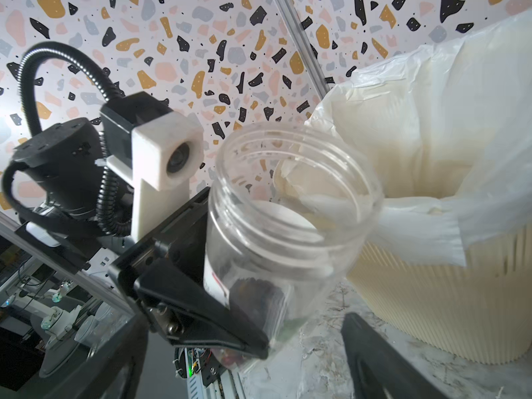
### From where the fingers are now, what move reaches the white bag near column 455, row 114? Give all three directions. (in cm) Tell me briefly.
Looks like 26.8 centimetres right, 5.0 centimetres up and 24.3 centimetres forward.

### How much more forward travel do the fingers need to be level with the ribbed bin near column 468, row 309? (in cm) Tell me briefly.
8.7 centimetres ahead.

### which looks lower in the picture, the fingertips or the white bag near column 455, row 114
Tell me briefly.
In the picture, the fingertips appear lower than the white bag near column 455, row 114.

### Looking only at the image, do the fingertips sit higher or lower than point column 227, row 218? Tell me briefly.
In the image, the fingertips appear lower than point column 227, row 218.

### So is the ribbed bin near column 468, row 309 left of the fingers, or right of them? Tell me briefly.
Right, that's it.

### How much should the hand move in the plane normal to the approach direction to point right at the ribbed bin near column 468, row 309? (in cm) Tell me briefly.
Go 21.3 centimetres right and 9.8 centimetres down.

